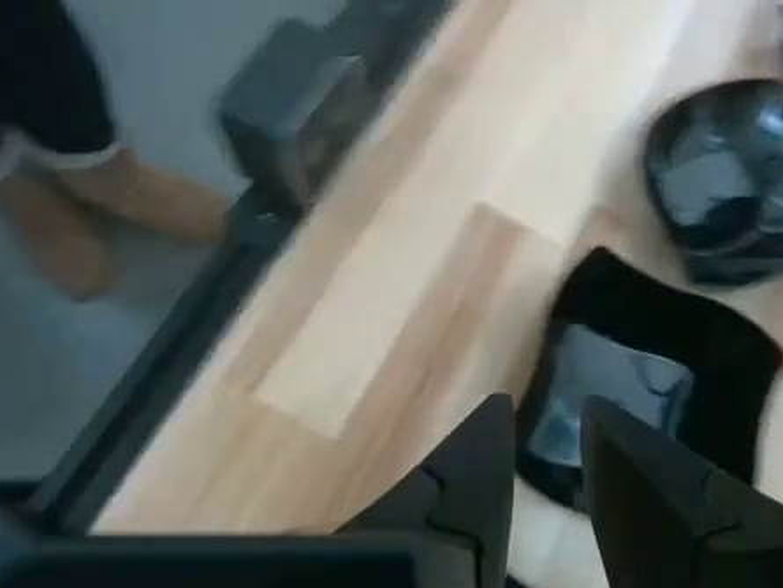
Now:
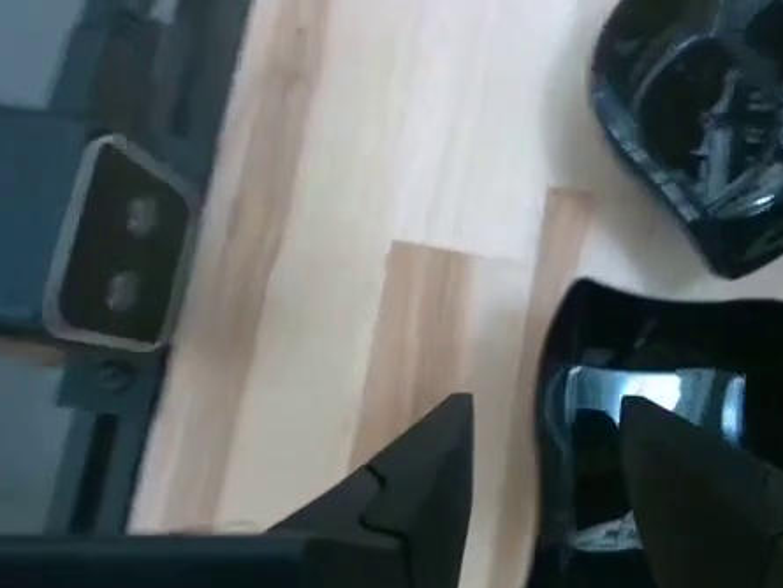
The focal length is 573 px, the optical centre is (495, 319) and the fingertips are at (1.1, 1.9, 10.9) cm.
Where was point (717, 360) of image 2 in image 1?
[679, 353]
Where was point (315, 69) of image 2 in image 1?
[463, 84]
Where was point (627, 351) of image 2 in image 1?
[616, 321]
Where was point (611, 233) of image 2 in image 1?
[628, 248]
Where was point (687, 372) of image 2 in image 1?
[654, 357]
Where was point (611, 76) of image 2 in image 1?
[659, 149]
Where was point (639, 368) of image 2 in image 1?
[620, 340]
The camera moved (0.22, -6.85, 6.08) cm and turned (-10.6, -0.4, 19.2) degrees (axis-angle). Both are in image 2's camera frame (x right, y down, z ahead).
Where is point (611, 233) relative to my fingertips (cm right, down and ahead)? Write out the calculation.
Same point in image 1: (628, 248)
Lens distortion: small
Corrected for the turn = (628, 248) rotated by (10.6, 0.4, -19.2) degrees = (588, 95)
Disparity in y = 95 - 233 = -138 px
Pixels from centre = 95 - 319 = -224 px
Depth = (focal length * move down - pixels from centre * move ahead) / disparity = (573 * (-6.85) - (-224) * 6.08) / (-138) = (-3925.05 - (-1361.92)) / (-138) = -2563.13 / (-138) = 18.6 cm
Right of the camera = (x - centre x) * depth / focal length = (611 - 495) * 18.6 / 573 = 3.8 cm
Down from the camera = (y - centre y) * depth / focal length = (233 - 319) * 18.6 / 573 = -2.8 cm
Offset = (right, down, depth) - fingertips = (3.8, -2.8, 18.6) - (1.1, 1.9, 10.9) = (2.7, -4.7, 7.7) cm
If I closed now, would that point be between the fingertips? no
